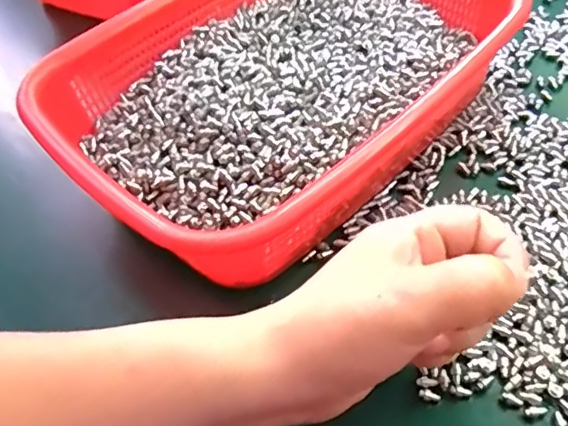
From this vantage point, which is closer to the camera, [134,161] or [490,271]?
[490,271]

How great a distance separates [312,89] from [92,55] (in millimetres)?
141

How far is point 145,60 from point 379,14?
165 millimetres

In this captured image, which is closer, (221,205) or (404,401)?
(404,401)

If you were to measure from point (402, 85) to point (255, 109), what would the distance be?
0.304 feet

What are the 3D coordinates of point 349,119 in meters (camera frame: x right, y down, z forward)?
(0.039, -0.055, 0.320)

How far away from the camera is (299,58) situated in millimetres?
365

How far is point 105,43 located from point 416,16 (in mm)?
212

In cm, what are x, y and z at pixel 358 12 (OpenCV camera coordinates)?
(5.3, -14.3, 38.5)

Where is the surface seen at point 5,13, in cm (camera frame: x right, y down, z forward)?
(-54.3, -39.2, 110.1)

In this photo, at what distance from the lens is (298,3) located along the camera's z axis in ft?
1.349

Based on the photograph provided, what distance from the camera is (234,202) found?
0.306 meters

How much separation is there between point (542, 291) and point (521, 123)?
132mm

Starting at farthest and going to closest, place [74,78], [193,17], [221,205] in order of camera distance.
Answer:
[193,17], [74,78], [221,205]

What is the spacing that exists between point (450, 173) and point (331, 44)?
0.396 ft

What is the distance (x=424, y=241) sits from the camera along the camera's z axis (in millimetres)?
216

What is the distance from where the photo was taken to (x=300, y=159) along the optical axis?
1.015 ft

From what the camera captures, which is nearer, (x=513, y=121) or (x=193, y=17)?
(x=513, y=121)

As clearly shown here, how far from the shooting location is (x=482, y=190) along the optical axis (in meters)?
0.327

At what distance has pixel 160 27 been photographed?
1.250 ft

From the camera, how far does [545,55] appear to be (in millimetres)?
401

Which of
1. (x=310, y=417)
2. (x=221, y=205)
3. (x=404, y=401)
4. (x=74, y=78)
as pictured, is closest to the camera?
(x=310, y=417)

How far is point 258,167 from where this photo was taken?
31.2 centimetres
